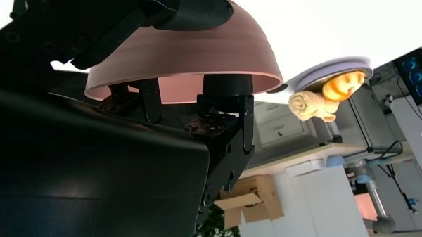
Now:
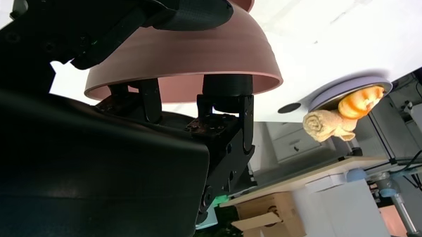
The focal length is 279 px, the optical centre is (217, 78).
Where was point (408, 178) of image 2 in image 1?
[383, 168]
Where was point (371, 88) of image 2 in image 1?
[353, 73]
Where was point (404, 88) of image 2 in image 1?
[386, 83]
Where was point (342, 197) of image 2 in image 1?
[320, 182]
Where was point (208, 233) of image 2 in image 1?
hidden
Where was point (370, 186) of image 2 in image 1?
[347, 174]
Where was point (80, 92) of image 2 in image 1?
hidden
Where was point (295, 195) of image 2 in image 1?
[276, 178]
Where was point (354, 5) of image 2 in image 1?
out of view
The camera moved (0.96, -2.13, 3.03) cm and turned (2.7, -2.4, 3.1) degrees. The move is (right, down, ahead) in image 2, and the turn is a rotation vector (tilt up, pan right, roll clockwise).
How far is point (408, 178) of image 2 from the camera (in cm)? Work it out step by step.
In image 1: (383, 168)
Lens distortion: small
Corrected for the turn = (383, 168) rotated by (-2.7, 2.4, -3.1) degrees = (407, 176)
Parallax in y = 176 - 178 = -2 px, too small to triangulate
Depth ≈ 341.3 cm
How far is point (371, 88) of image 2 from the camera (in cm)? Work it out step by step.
In image 1: (353, 73)
Lens distortion: small
Corrected for the turn = (353, 73) rotated by (-2.7, 2.4, -3.1) degrees = (368, 78)
Parallax in y = 78 - 88 = -10 px
Pixels from centre = 78 - 78 = 0 px
Depth = (focal length * move down - pixels from centre * move ahead) / parallax = (279 * (-2.13) - 0 * 3.03) / (-10) = (-594.27 - 0) / (-10) = -594.27 / (-10) = 59.4 cm
